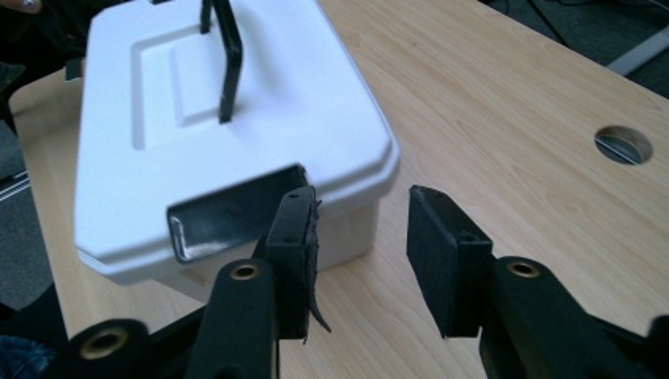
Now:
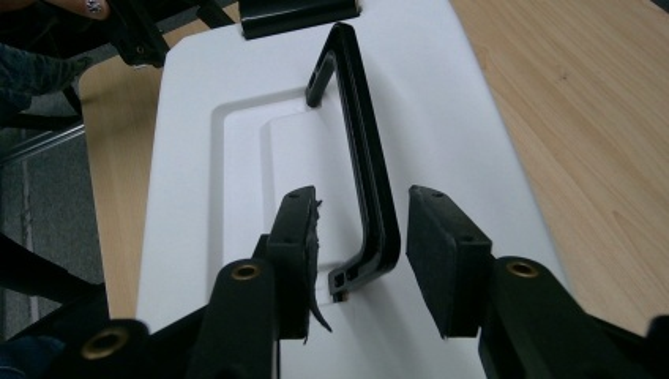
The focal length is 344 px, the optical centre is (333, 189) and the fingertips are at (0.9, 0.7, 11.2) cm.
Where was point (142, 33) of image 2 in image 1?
[71, 24]
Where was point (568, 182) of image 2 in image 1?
[425, 108]
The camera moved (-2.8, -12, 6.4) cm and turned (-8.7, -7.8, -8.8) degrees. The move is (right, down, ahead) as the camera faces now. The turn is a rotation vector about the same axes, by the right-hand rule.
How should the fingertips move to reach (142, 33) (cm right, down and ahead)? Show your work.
Match in image 1: (71, 24)
Lens distortion: small
Corrected for the turn = (71, 24) rotated by (8.7, 7.8, 8.8) degrees = (149, -64)
Shift in y = -64 − 33 = -97 px
Pixels from centre = -64 − 189 = -253 px
Depth = (focal length × move down − pixels from centre × move ahead) ÷ shift = (344 × (-12) − (-253) × 6.4) ÷ (-97) = (-4128 − (-1619.2)) ÷ (-97) = -2508.8 ÷ (-97) = 25.9 cm
Right of the camera = (x − centre x) × depth ÷ focal length = (142 − 333) × 25.9 ÷ 344 = -14.4 cm
Down from the camera = (y − centre y) × depth ÷ focal length = (33 − 189) × 25.9 ÷ 344 = -11.7 cm
From the fingertips = (right, down, depth) − fingertips = (-14.4, -11.7, 25.9) − (0.9, 0.7, 11.2) = (-15.3, -12.4, 14.7) cm
Would closing now pinch that exact spot? no
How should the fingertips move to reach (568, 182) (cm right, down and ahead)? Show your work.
Match in image 1: (425, 108)
Lens distortion: small
Corrected for the turn = (425, 108) rotated by (8.7, 7.8, 8.8) degrees = (500, 65)
Shift in y = 65 − 182 = -117 px
Pixels from centre = 65 − 189 = -124 px
Depth = (focal length × move down − pixels from centre × move ahead) ÷ shift = (344 × (-12) − (-124) × 6.4) ÷ (-117) = (-4128 − (-793.6)) ÷ (-117) = -3334.4 ÷ (-117) = 28.5 cm
Right of the camera = (x − centre x) × depth ÷ focal length = (568 − 333) × 28.5 ÷ 344 = 19.5 cm
Down from the camera = (y − centre y) × depth ÷ focal length = (182 − 189) × 28.5 ÷ 344 = -0.6 cm
From the fingertips = (right, down, depth) − fingertips = (19.5, -0.6, 28.5) − (0.9, 0.7, 11.2) = (18.6, -1.3, 17.3) cm
Would closing now pinch that exact spot? no
